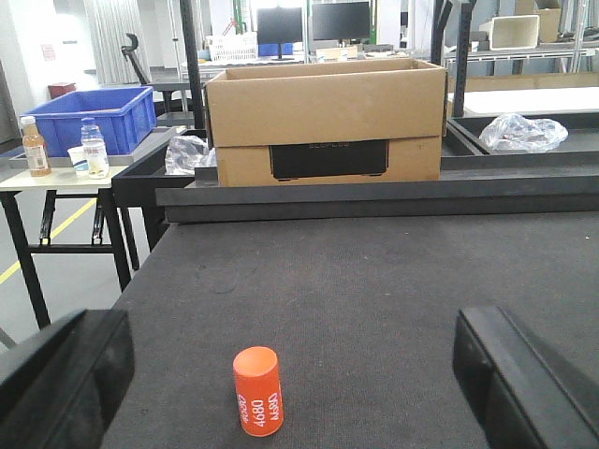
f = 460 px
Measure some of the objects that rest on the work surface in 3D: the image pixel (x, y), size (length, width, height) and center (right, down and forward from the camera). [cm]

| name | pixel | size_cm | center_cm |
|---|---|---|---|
| orange cylindrical can | [258, 391] | [4.2, 4.0, 8.0] | [-4.0, 17.3, 48.1] |

